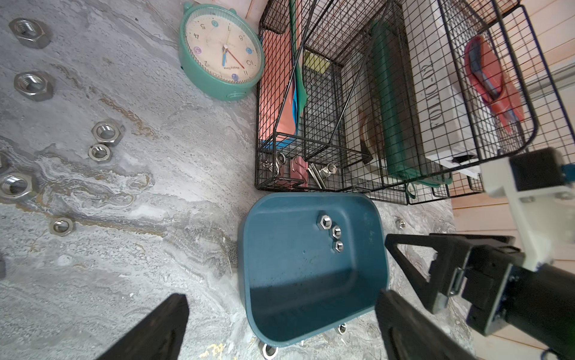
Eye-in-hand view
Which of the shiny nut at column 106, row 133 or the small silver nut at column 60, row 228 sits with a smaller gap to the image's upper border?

the shiny nut

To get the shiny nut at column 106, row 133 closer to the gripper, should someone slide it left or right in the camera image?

right

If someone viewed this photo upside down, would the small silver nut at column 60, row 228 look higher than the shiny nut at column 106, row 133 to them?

yes

